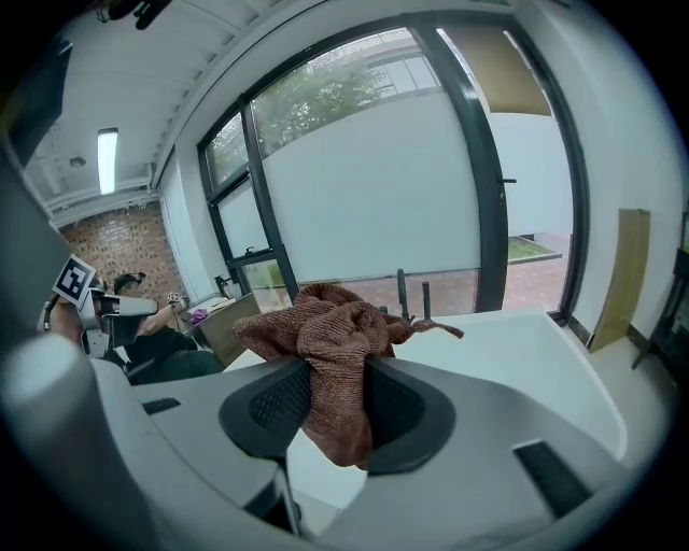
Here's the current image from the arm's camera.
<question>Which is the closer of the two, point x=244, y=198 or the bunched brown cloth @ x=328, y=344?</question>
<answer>The bunched brown cloth @ x=328, y=344.</answer>
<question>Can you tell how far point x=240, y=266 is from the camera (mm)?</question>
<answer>Roughly 1605 mm.</answer>
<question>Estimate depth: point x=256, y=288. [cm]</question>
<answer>Roughly 177.4 cm.</answer>
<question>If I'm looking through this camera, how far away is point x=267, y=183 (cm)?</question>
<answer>Roughly 120.5 cm.</answer>
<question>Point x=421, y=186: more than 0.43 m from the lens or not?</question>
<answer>Yep.</answer>
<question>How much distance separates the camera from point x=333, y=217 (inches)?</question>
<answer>Roughly 44.6 in.</answer>
